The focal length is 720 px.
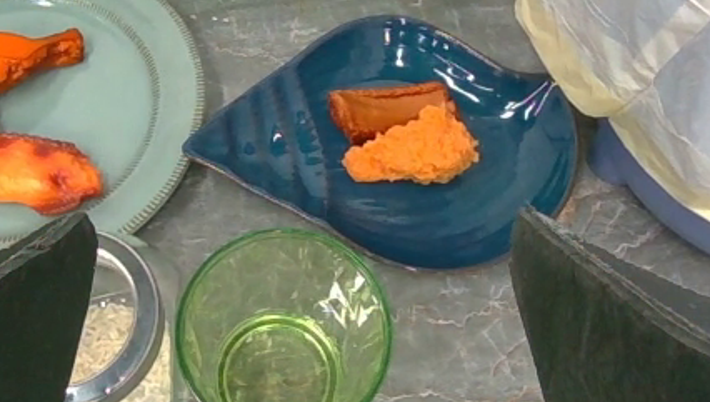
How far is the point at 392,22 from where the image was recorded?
0.419 m

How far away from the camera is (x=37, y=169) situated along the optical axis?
36.0cm

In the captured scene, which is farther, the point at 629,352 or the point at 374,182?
the point at 374,182

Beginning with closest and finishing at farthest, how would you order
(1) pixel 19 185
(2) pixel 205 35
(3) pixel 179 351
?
(3) pixel 179 351, (1) pixel 19 185, (2) pixel 205 35

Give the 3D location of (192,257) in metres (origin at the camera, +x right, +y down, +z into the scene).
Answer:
(-0.087, 0.030, 0.381)

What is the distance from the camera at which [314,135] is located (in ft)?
1.335

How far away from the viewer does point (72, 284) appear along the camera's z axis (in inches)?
5.28

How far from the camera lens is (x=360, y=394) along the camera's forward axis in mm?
279

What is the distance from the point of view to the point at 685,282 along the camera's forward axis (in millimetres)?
412

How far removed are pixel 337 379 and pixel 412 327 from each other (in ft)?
0.159

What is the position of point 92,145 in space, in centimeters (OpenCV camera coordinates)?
(-14.7, -3.1, 39.1)

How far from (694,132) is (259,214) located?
8.50 inches

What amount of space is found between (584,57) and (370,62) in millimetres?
129

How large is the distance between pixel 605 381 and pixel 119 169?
325 millimetres

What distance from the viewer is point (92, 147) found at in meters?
0.390

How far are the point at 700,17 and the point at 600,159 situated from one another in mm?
165

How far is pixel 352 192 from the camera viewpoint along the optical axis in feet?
1.304

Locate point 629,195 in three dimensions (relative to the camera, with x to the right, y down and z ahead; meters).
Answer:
(0.158, -0.004, 0.431)

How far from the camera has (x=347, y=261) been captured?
29.5cm

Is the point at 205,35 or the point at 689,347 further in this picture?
the point at 205,35

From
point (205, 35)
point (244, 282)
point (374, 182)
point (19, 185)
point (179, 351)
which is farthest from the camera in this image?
point (205, 35)

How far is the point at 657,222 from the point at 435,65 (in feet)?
0.509

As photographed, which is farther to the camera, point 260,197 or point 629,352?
point 260,197
